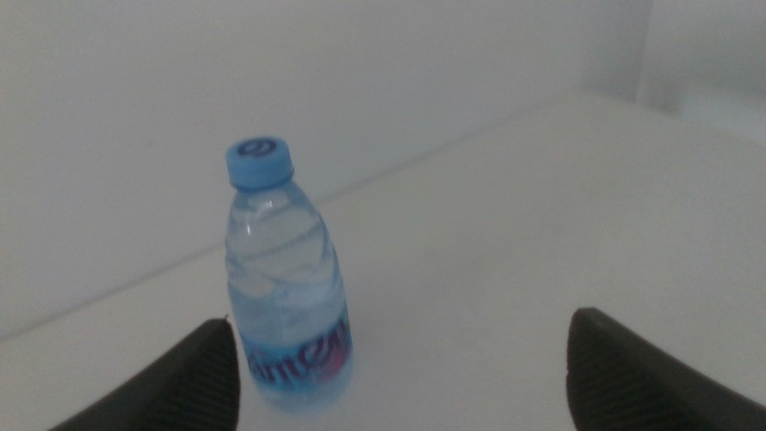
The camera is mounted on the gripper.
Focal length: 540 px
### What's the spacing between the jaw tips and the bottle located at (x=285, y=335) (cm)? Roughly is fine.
20

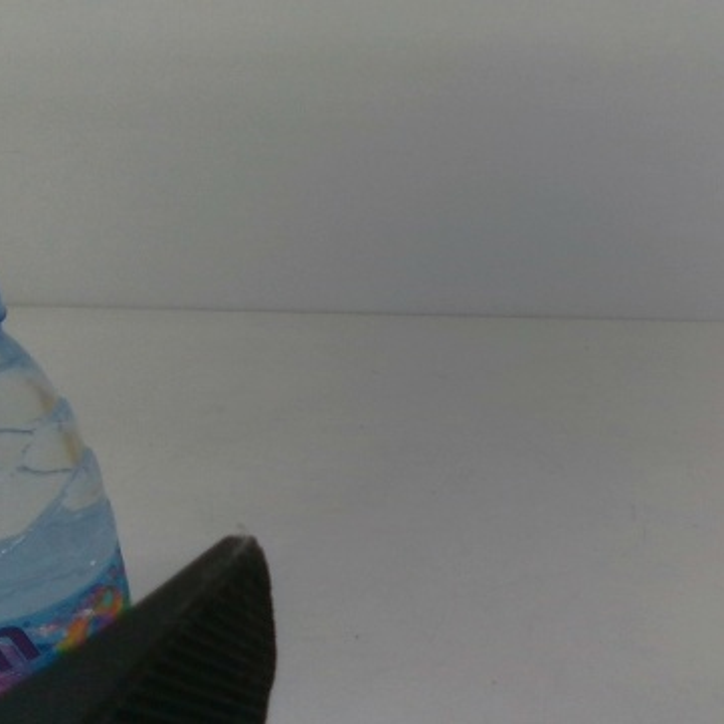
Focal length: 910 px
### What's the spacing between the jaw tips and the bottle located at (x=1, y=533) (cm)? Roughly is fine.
22

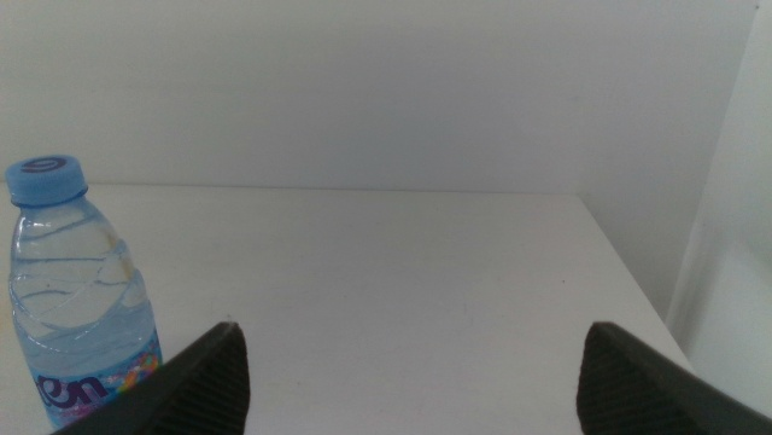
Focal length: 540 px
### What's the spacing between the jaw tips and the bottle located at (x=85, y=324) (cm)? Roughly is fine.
22

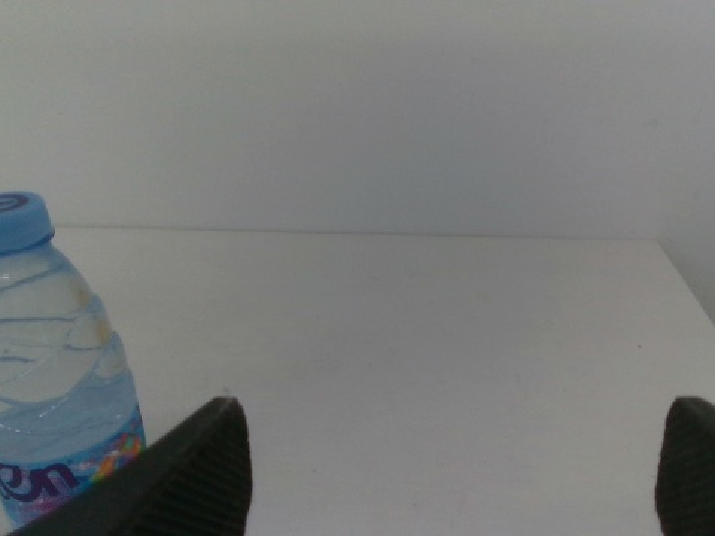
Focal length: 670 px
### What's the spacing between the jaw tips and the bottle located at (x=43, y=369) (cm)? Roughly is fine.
22

